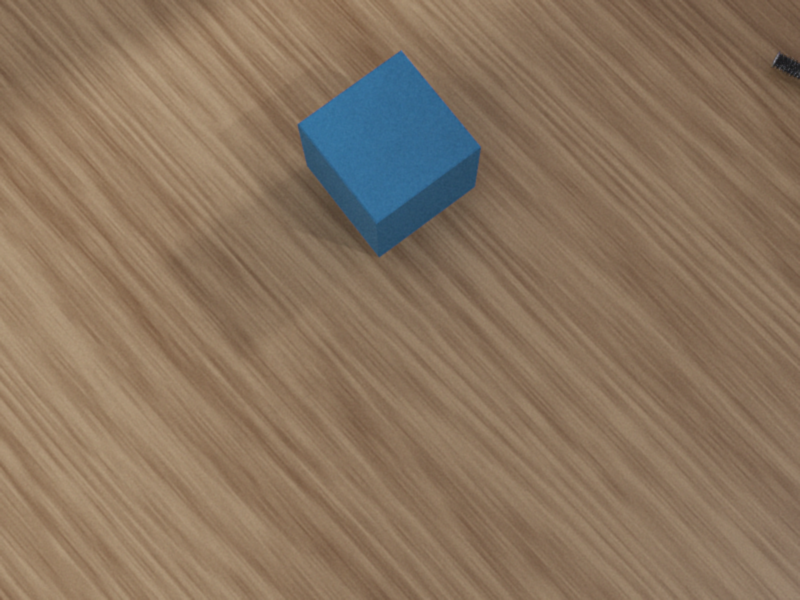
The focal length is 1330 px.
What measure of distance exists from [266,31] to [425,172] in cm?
7.1

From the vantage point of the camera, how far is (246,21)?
34.7 centimetres

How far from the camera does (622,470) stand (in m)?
0.320

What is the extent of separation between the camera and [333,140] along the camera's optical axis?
30.8cm

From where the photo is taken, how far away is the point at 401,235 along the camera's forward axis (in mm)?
328

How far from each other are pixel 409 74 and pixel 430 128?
0.014 metres

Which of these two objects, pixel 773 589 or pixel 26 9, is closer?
pixel 773 589

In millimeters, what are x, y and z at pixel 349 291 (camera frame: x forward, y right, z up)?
(331, -13, 2)

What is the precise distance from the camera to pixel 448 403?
1.063ft

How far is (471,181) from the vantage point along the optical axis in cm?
32.9

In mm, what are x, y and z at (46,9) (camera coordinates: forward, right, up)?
(349, -93, 76)

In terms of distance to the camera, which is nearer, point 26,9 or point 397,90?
point 397,90

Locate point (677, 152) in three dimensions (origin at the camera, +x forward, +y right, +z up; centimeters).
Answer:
(33.8, 7.1, 3.8)

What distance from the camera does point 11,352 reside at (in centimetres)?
32.8

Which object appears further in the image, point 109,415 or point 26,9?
point 26,9

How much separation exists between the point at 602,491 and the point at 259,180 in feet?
0.378

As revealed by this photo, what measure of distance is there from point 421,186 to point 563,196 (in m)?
0.048

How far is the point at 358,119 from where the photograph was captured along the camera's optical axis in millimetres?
309

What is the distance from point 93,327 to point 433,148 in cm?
9.6

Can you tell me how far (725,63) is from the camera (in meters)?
0.344

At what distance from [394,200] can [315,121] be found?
27mm
